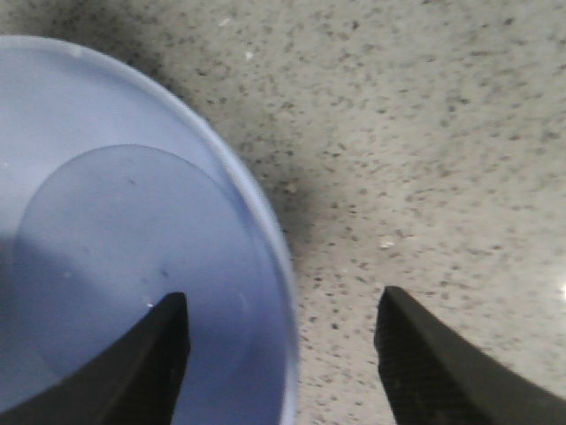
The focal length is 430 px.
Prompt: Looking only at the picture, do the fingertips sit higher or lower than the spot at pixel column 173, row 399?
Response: higher

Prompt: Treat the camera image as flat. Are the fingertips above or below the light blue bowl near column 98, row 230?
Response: below

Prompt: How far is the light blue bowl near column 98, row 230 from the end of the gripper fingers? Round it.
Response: approximately 0.10 meters

